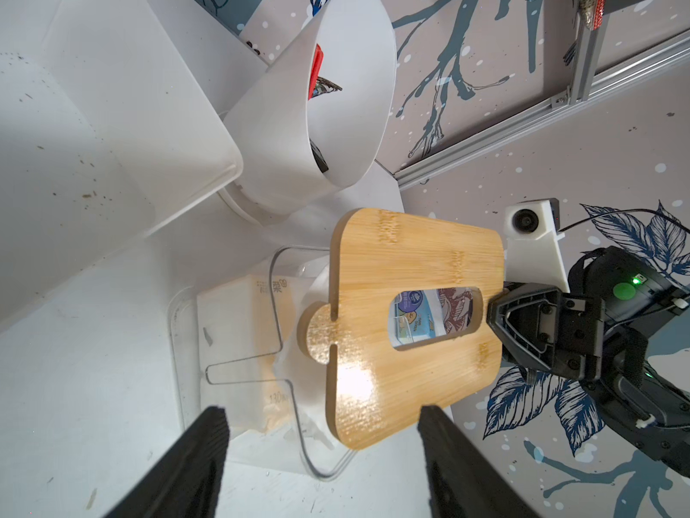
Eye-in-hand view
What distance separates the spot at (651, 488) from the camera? 573 mm.
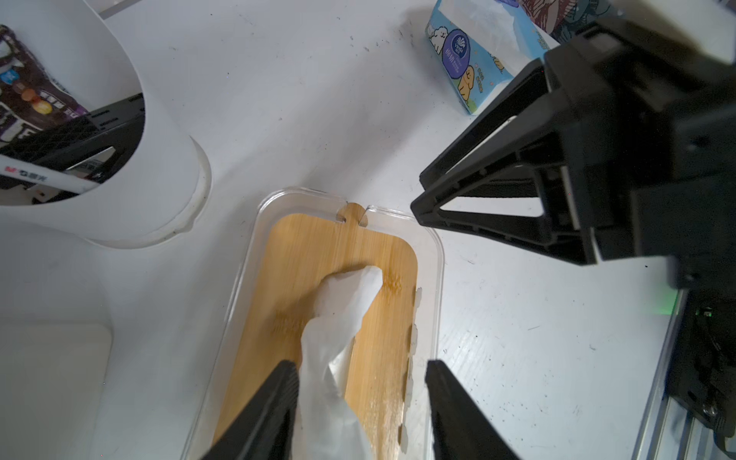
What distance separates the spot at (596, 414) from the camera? 262 mm.
